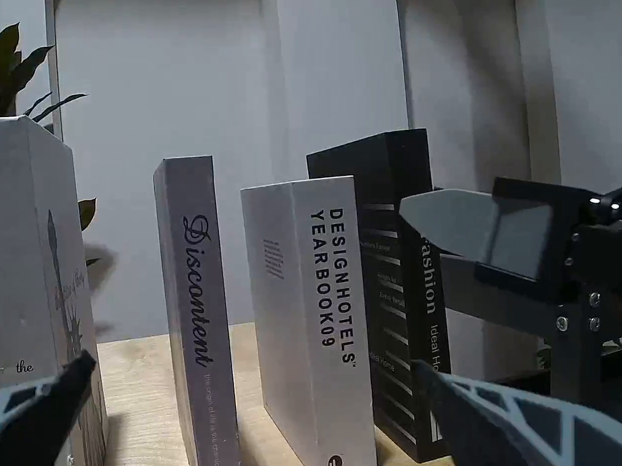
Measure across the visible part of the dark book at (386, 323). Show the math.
True size ~ 25.2 cm
Edge pixels: (365, 138), (400, 447)
Apparent size = sqrt((400 - 365)**2 + (447 - 138)**2) = 311 px
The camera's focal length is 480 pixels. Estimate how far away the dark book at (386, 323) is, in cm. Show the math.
Depth = focal length * true size / apparent size = 480 * 25.2 / 311 = 38.9 cm
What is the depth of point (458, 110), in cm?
214.2
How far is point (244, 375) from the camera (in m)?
0.579
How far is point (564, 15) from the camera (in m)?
2.049
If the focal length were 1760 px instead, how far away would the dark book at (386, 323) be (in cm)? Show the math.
Depth = focal length * true size / apparent size = 1760 * 25.2 / 311 = 142.6 cm
